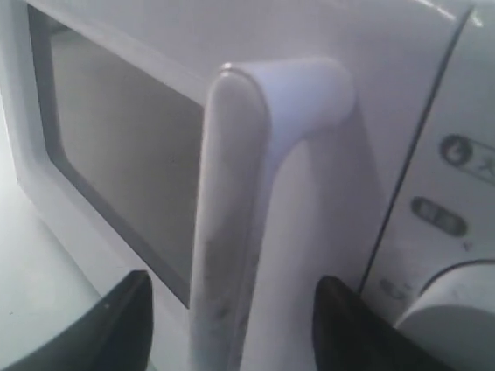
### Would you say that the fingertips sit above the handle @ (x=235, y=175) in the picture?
No.

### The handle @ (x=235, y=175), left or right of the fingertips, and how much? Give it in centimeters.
My estimate is 0.1 cm to the right.

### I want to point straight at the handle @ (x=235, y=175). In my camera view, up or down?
Up, in the image.

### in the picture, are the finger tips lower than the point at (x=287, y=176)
Yes.

